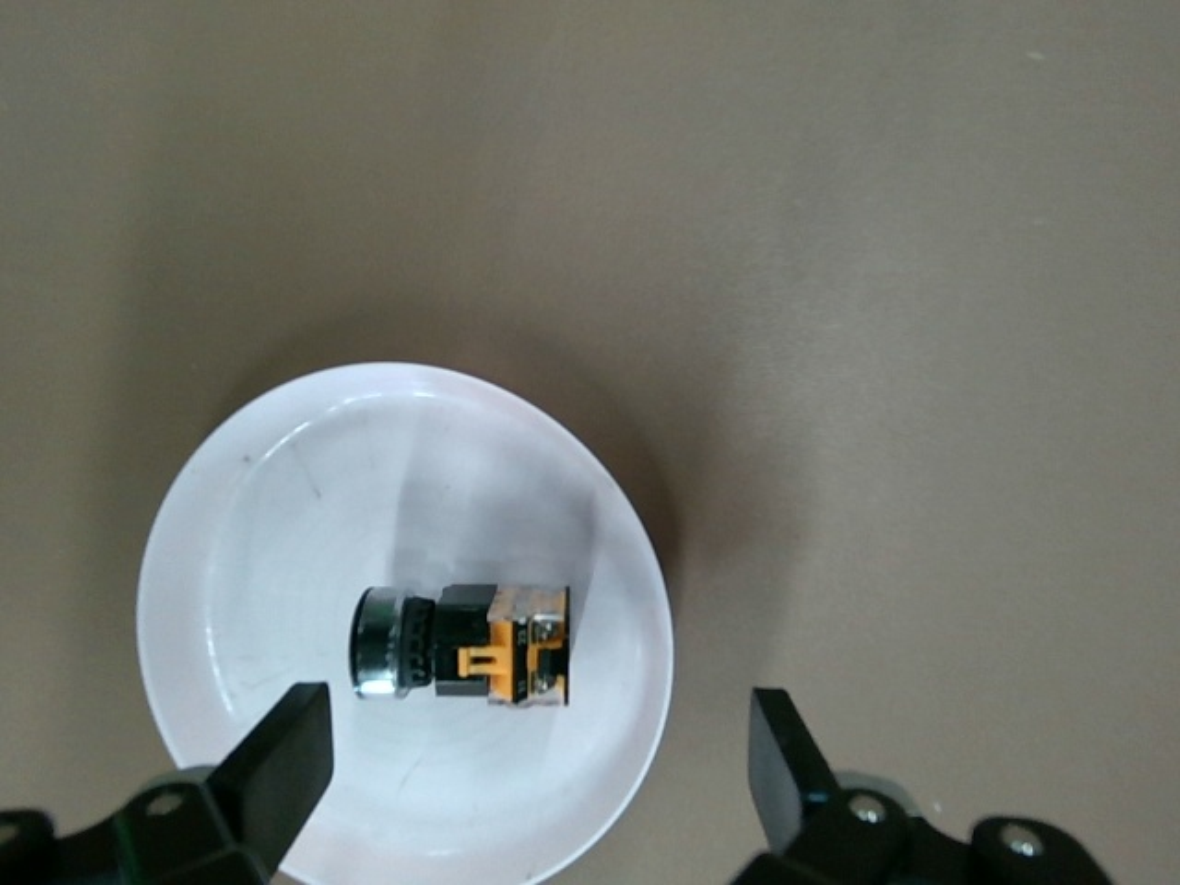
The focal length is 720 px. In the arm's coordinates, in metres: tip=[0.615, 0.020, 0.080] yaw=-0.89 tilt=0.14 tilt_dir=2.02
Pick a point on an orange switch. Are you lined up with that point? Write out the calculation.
Orange switch: at (471, 646)
Spot straight below the gripper: (591, 601)
Offset right in the image ~ -0.032 m
Offset up in the image ~ -0.005 m
Image right, in the arm's axes = (cos(yaw), sin(yaw)) = (cos(-0.89), sin(-0.89)) = (0.629, -0.777)
Image up, in the arm's axes = (-sin(yaw), cos(yaw)) = (0.777, 0.629)
Move = offset right * image right + offset up * image up = -0.032 * (0.629, -0.777) + (-0.005) * (0.777, 0.629) = (-0.024, 0.022) m
Goal = tip + move = (0.615, 0.020) + (-0.024, 0.022) = (0.591, 0.042) m
Distance to move = sqrt((-0.024)**2 + 0.022**2) = 0.033 m
Lined up (within 0.02 m)? 0.033 >= 0.02, so no
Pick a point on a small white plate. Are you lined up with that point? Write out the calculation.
Small white plate: at (240, 535)
Spot straight below the gripper: (591, 601)
Offset right in the image ~ -0.127 m
Offset up in the image ~ 0.021 m
Image right, in the arm's axes = (cos(yaw), sin(yaw)) = (cos(-0.89), sin(-0.89)) = (0.629, -0.777)
Image up, in the arm's axes = (-sin(yaw), cos(yaw)) = (0.777, 0.629)
Move = offset right * image right + offset up * image up = -0.127 * (0.629, -0.777) + 0.021 * (0.777, 0.629) = (-0.064, 0.112) m
Goal = tip + move = (0.615, 0.020) + (-0.064, 0.112) = (0.551, 0.132) m
Distance to move = sqrt((-0.064)**2 + 0.112**2) = 0.129 m
Lined up (within 0.02 m)? 0.129 >= 0.02, so no
